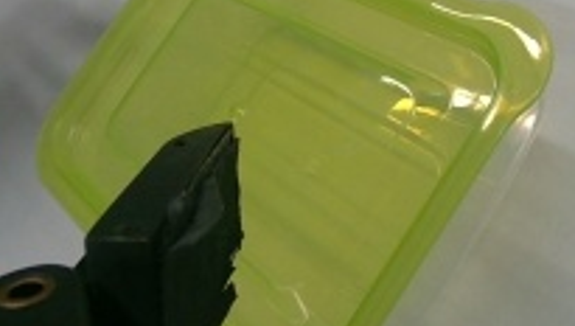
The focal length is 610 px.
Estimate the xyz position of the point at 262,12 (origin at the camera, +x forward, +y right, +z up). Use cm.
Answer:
(25.3, -1.0, 6.2)

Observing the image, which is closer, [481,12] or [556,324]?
[556,324]

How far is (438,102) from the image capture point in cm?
19.7

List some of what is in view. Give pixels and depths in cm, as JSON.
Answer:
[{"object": "container", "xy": [307, 133], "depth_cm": 22.2}]

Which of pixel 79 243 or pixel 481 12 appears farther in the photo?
pixel 79 243

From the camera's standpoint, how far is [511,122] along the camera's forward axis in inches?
7.07

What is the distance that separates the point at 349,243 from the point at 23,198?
0.18 metres

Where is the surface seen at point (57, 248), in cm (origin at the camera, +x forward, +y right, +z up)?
(27.6, -9.7, -3.6)

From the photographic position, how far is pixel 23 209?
11.80 inches

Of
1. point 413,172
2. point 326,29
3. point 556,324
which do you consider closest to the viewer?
point 556,324

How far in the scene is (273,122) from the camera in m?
0.23

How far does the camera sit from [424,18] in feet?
0.68

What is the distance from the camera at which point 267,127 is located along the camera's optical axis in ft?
0.76

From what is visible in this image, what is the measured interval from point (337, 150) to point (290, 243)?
3.5 cm

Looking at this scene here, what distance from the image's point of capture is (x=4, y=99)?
34.3 cm

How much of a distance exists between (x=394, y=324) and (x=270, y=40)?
0.404 ft

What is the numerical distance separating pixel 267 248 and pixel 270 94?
60 mm

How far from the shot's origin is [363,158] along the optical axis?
20.6cm
